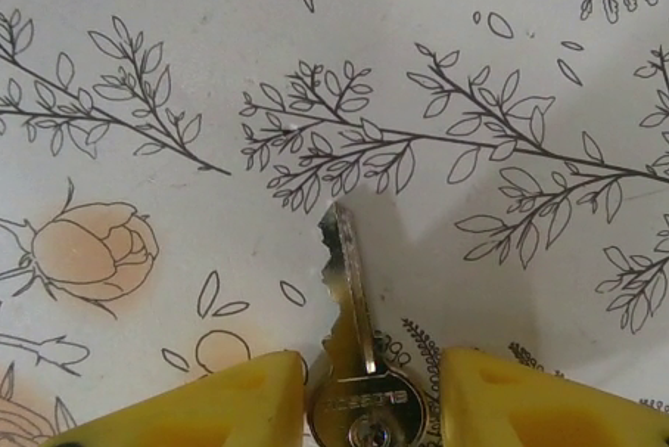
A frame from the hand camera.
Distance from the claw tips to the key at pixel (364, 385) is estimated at 0.2 centimetres.
